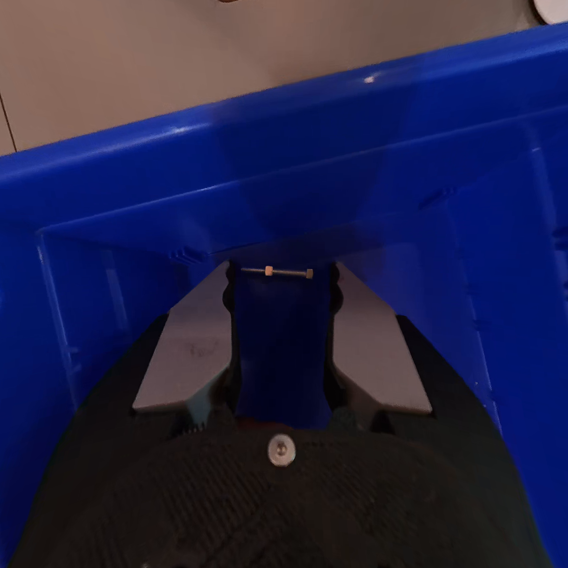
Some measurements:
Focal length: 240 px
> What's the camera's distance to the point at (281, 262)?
The scene depth at the point at (281, 262) is 155 mm.
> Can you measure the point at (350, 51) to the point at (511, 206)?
Between the point at (350, 51) and the point at (511, 206), the distance is 139 mm.
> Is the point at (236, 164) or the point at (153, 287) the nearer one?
Checking the point at (236, 164) against the point at (153, 287), the one with less depth is the point at (236, 164).
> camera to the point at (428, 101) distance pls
The point at (428, 101) is at a depth of 64 mm.
